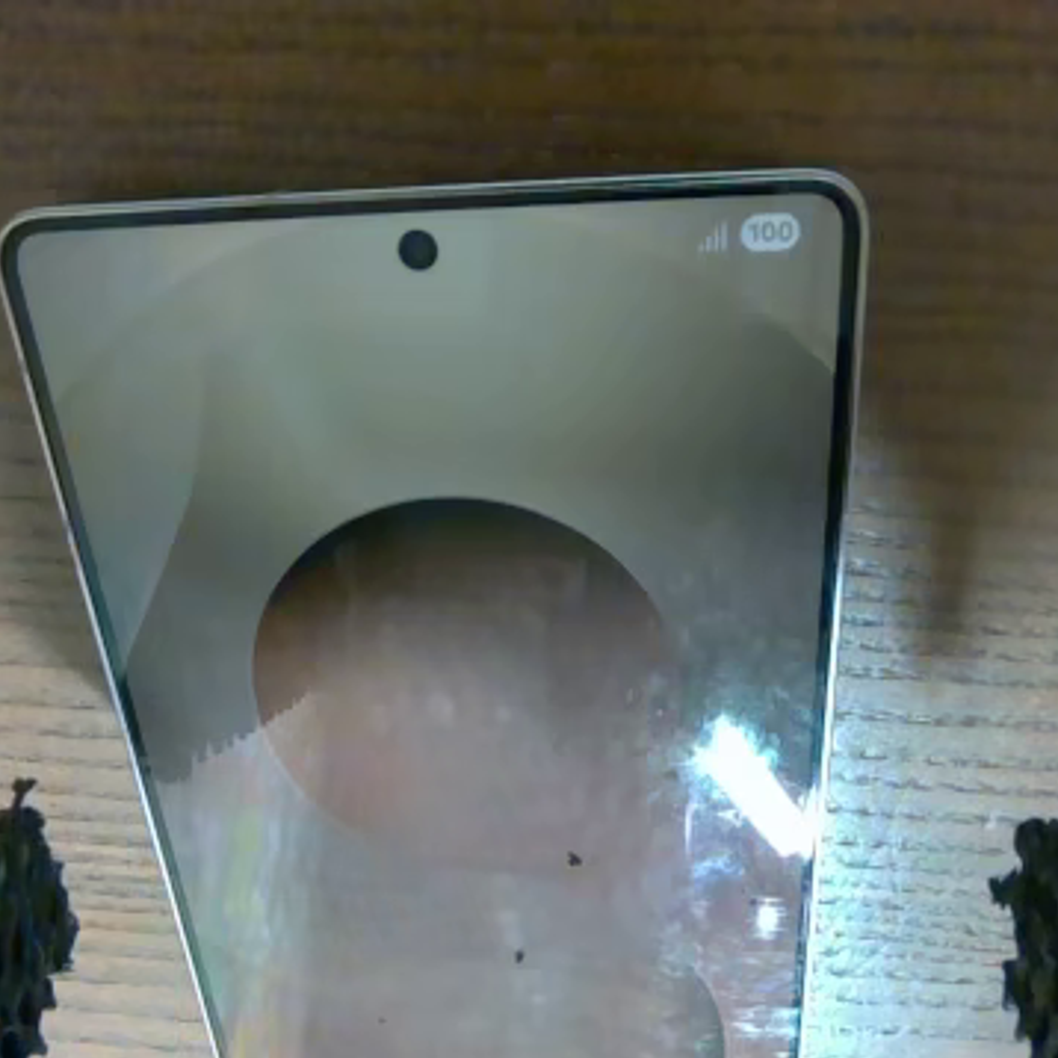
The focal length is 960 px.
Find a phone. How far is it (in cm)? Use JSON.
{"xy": [444, 415], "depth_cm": 9.4}
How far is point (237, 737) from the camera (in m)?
0.111
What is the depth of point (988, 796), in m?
0.119
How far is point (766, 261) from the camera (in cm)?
8.7
